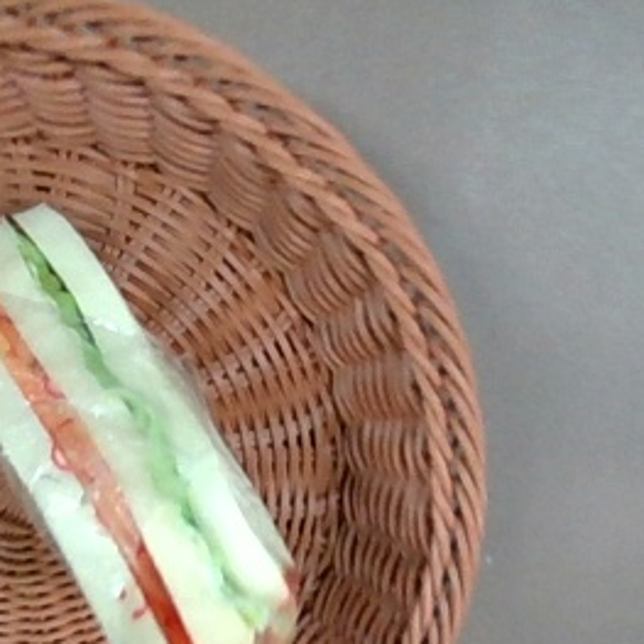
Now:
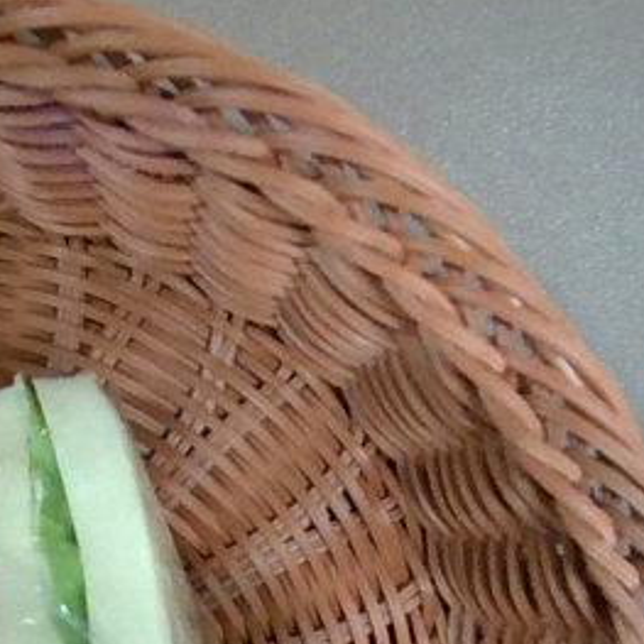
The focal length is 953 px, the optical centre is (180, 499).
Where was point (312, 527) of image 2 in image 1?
[208, 286]
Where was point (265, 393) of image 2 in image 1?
[159, 207]
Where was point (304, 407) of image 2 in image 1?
[185, 211]
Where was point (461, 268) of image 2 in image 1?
[229, 81]
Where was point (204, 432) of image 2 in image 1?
[126, 239]
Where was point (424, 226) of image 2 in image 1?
[202, 62]
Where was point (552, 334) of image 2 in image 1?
[287, 105]
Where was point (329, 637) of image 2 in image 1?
[238, 358]
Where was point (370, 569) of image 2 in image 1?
[253, 307]
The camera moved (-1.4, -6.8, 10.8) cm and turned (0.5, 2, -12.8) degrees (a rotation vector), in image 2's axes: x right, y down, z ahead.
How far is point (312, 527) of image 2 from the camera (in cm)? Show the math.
Match in image 1: (208, 286)
Lens distortion: small
With the camera's turn undone = (208, 286) rotated by (-0.5, -2, 12.8) degrees = (220, 303)
Parallax in y = 303 - 527 = -224 px
Pixels from centre = 303 - 499 = -196 px
Depth = (focal length · move down - pixels from centre · move ahead) / parallax = (953 · (-6.8) - (-196) · 10.8) / (-224) = (-6480.4 - (-2116.8)) / (-224) = -4363.6 / (-224) = 19.5 cm
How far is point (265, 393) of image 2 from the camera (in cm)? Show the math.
Match in image 1: (159, 207)
Lens distortion: small
With the camera's turn undone = (159, 207) rotated by (-0.5, -2, 12.8) degrees = (190, 215)
Parallax in y = 215 - 393 = -178 px
Pixels from centre = 215 - 499 = -284 px
Depth = (focal length · move down - pixels from centre · move ahead) / parallax = (953 · (-6.8) - (-284) · 10.8) / (-178) = (-6480.4 - (-3067.2)) / (-178) = -3413.2 / (-178) = 19.2 cm
